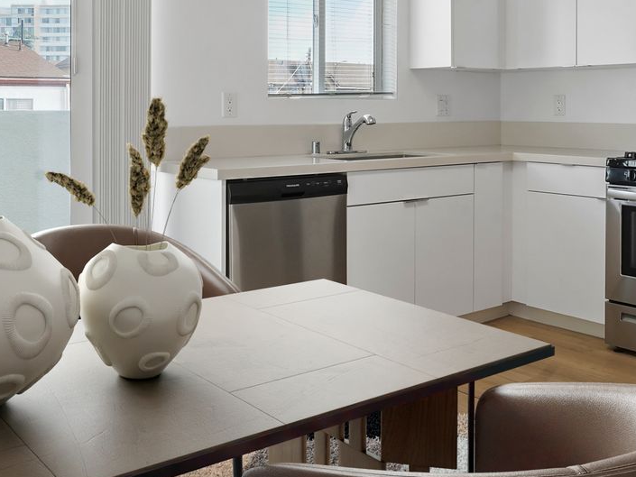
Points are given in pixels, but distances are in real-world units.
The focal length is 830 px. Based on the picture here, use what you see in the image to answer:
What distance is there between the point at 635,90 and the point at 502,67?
0.75 meters

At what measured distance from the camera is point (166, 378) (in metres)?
1.49

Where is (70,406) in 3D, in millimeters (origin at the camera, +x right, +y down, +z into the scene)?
(-371, 246, 1377)

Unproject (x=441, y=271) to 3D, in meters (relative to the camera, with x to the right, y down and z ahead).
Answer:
(0.62, 0.15, 4.16)

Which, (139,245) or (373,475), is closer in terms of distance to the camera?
(373,475)

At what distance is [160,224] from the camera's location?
378 cm

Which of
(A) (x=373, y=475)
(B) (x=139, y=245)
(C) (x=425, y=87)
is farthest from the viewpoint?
(C) (x=425, y=87)

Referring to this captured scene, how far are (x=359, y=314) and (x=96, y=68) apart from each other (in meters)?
2.14

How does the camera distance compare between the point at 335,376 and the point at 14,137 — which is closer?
the point at 335,376

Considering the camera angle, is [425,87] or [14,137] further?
[425,87]

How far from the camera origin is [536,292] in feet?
14.4

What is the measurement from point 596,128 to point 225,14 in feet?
7.04

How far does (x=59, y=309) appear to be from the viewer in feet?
4.26

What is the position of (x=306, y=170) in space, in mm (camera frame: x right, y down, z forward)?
(-41, -299, 3584)

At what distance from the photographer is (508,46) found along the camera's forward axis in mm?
4637

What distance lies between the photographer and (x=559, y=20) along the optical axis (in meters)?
4.29

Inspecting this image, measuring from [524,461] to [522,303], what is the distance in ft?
10.2

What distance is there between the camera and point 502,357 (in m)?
1.52

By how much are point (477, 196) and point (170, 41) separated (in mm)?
1711

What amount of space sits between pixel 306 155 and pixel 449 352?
9.04ft

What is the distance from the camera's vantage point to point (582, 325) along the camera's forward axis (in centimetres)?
426

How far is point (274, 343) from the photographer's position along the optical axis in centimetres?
167

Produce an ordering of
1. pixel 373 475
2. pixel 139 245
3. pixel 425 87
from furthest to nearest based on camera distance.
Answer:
pixel 425 87
pixel 139 245
pixel 373 475
